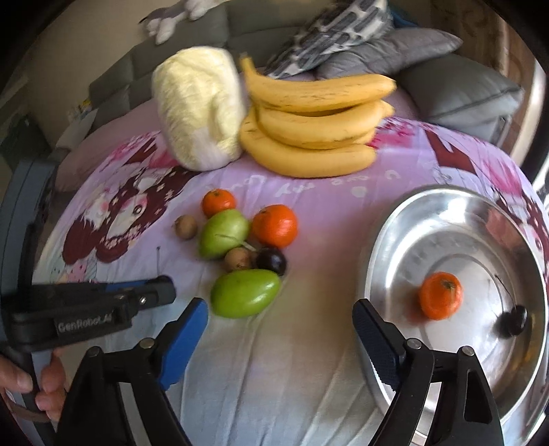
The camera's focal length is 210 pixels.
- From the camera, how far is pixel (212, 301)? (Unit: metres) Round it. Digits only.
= 0.15
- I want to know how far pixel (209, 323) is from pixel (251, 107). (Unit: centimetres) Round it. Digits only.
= 25
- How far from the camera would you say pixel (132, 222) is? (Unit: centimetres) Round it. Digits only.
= 25
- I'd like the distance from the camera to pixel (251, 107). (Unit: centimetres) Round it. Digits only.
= 23
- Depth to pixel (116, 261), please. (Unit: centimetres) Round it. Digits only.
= 22
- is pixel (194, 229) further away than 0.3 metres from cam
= no
